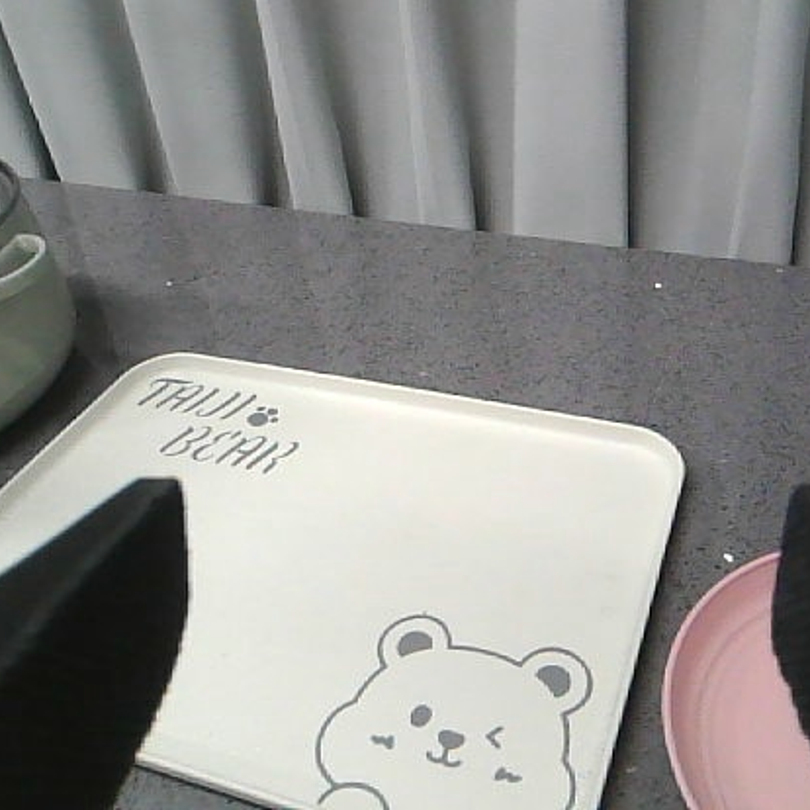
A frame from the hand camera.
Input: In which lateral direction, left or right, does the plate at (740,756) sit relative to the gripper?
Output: Right
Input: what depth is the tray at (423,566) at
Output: 511 mm
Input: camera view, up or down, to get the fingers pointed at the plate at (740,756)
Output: Down
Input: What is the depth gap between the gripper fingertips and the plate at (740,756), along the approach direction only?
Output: 213 mm
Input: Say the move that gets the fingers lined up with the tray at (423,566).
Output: 32 mm to the left / 237 mm down
